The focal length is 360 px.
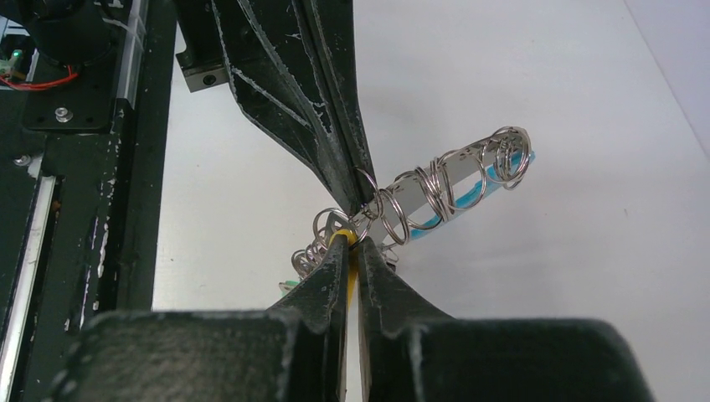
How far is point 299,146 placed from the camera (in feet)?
0.51

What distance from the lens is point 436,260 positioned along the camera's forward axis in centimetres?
36.9

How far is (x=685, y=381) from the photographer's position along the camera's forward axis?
36.8 cm

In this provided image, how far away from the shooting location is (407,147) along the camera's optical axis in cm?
41.4

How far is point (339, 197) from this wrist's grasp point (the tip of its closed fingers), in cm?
2.0

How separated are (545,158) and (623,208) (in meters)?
0.11

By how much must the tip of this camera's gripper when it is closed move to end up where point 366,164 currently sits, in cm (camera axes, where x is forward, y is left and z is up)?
(-0.4, -0.5, 3.2)

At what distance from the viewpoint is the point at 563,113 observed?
0.48 meters

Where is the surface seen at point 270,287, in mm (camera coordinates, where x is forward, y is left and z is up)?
(327, 80, -78)

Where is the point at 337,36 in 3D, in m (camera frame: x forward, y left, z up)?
(0.130, 0.007, 0.060)

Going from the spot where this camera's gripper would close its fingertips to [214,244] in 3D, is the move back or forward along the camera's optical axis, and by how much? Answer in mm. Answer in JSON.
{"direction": "forward", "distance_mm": 183}

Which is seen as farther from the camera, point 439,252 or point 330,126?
point 439,252

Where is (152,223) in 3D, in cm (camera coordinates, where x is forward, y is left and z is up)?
(33.4, 19.2, -2.0)

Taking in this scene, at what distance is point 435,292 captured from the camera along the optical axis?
1.167ft

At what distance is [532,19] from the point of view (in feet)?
1.80

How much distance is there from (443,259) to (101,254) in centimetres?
31.7

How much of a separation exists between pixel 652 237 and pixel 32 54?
2.352 ft

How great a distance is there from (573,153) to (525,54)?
0.17m

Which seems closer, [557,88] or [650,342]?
[650,342]

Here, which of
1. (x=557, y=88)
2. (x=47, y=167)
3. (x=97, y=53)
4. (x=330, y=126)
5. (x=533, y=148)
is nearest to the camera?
(x=330, y=126)

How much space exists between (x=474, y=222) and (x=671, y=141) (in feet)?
1.14

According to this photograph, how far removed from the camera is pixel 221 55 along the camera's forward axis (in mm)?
161

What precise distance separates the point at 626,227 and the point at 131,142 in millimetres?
564

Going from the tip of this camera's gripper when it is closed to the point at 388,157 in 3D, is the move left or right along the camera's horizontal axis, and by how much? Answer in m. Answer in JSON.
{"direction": "right", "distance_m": 0.036}

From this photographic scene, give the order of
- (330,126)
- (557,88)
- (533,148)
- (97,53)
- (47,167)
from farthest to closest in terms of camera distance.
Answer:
(557,88) → (533,148) → (97,53) → (47,167) → (330,126)

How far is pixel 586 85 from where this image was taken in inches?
20.17

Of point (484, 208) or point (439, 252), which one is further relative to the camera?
point (484, 208)
